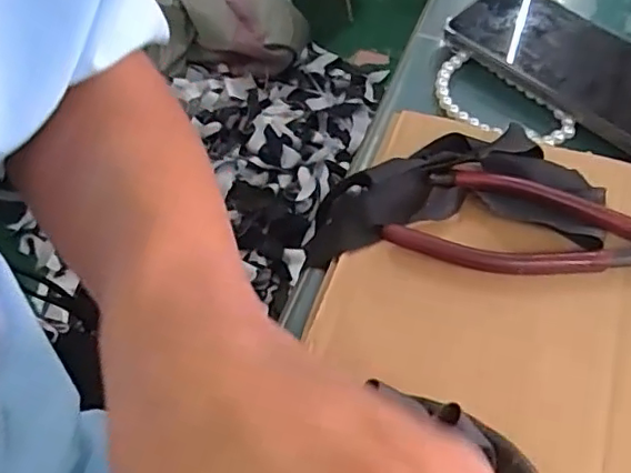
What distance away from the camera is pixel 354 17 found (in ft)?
5.11

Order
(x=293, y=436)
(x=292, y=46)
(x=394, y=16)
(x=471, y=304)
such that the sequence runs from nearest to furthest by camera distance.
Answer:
1. (x=293, y=436)
2. (x=471, y=304)
3. (x=292, y=46)
4. (x=394, y=16)

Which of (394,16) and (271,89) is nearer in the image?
(271,89)

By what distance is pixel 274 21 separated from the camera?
1.31 metres

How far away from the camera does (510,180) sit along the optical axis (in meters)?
0.31

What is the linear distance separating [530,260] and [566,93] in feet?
0.39

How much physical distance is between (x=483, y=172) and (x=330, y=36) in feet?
4.34

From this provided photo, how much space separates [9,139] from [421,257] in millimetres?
180

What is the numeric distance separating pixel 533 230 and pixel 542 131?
0.253ft

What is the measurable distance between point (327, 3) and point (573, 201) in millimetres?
1355

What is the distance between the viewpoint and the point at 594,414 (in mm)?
266

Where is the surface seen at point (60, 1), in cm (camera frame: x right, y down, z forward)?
(-8.9, -8.2, 21.8)

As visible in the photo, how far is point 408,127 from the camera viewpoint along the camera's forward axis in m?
0.35

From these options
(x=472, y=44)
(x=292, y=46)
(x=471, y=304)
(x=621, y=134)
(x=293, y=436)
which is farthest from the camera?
(x=292, y=46)

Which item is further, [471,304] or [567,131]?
[567,131]

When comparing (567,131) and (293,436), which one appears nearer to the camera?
(293,436)

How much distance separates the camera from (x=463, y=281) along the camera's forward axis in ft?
0.96

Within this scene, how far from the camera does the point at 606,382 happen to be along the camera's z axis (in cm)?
27.0

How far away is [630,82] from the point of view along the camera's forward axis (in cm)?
34.4

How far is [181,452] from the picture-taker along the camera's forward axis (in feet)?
0.41

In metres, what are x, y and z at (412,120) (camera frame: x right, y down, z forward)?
(0.055, -0.066, 0.352)

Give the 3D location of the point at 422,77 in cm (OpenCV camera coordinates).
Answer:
(6.7, -10.0, 38.6)

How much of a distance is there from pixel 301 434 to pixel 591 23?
370 mm
